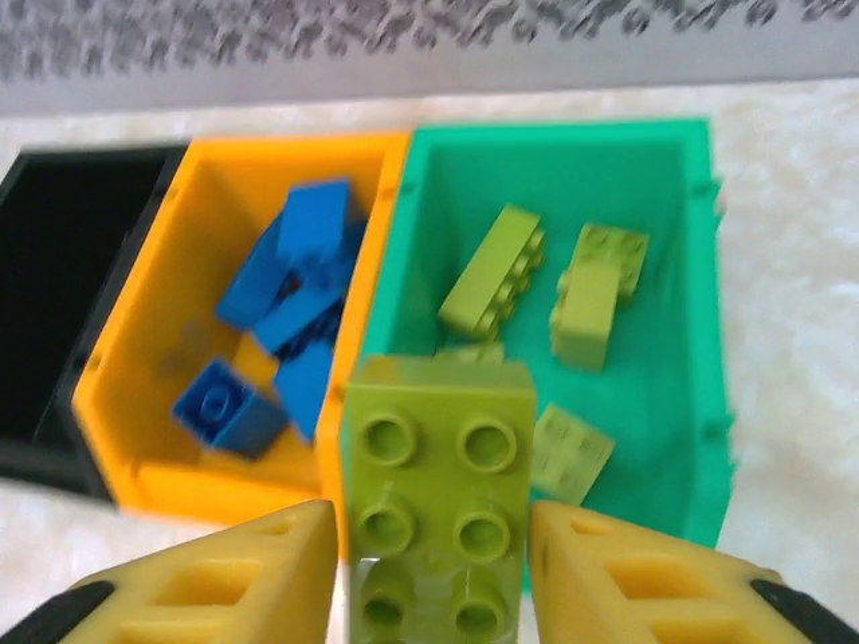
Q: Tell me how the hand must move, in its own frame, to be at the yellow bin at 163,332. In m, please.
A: left 0.126 meters; down 0.038 meters; forward 0.155 meters
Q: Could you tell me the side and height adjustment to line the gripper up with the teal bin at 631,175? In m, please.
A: right 0.083 meters; up 0.035 meters
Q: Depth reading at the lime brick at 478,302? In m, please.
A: about 0.239 meters
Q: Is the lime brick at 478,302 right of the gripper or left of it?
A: right
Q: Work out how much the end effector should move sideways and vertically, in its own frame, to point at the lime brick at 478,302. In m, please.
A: right 0.022 meters; down 0.021 meters
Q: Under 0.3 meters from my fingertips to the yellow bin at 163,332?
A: yes
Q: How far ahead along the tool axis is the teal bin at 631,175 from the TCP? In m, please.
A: about 0.152 meters
